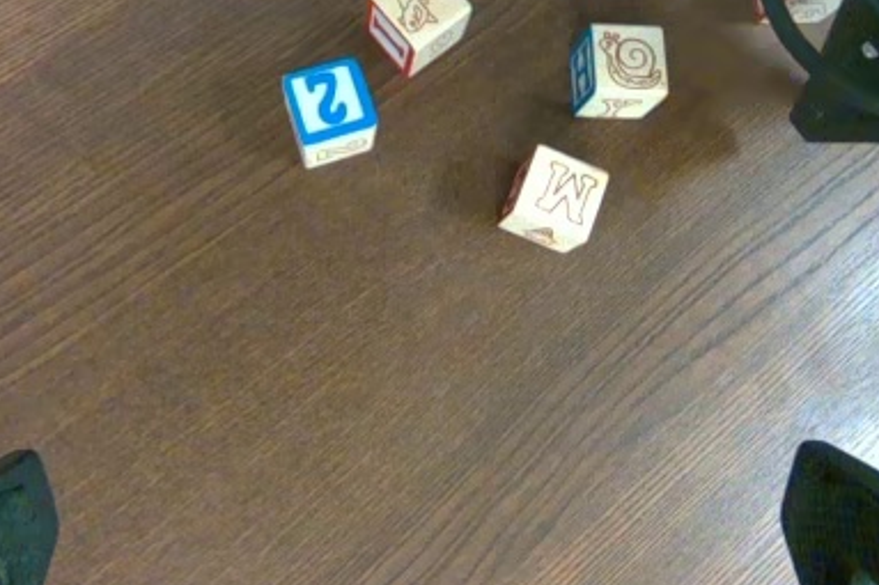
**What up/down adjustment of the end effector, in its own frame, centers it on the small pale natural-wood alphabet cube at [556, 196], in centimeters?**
4.3 cm down

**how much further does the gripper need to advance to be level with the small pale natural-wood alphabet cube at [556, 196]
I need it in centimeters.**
18.9 cm

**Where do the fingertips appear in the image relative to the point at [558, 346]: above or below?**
below

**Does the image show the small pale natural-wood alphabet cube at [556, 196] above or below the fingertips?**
above

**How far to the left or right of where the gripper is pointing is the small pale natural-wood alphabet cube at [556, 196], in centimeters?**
5.1 cm right

